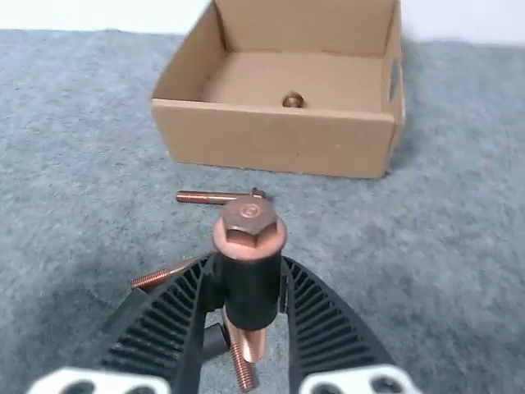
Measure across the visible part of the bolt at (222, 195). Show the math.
Physical size ≈ 7.5 cm
Endpoints: (176, 198), (265, 194)
Size in the image = √((265 − 176)² + (198 − 194)²) = 89 px
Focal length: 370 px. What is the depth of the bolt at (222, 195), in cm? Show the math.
Depth = focal length × physical size / size in the image = 370 × 7.5 / 89 = 31.2 cm
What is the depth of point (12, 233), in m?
0.305
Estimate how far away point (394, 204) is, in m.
0.295
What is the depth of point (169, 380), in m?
0.077
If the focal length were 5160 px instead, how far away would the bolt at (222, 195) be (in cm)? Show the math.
Depth = focal length × physical size / size in the image = 5160 × 7.5 / 89 = 434.8 cm
